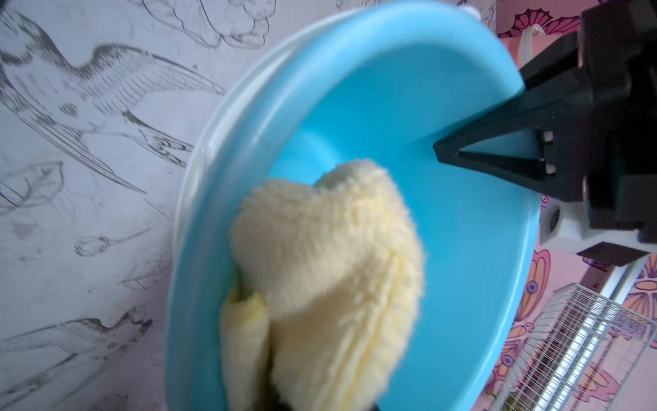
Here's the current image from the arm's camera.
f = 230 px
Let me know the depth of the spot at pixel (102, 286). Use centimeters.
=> The camera is 22.7 centimeters from the spot at pixel (102, 286).
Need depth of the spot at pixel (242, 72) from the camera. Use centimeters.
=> The spot at pixel (242, 72) sits about 23.5 centimeters away.
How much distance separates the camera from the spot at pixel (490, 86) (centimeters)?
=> Estimated at 12.5 centimeters.
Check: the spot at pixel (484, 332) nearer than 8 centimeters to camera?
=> No
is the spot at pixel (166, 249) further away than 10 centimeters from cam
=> Yes
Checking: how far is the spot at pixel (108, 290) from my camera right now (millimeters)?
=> 231 millimeters, roughly.
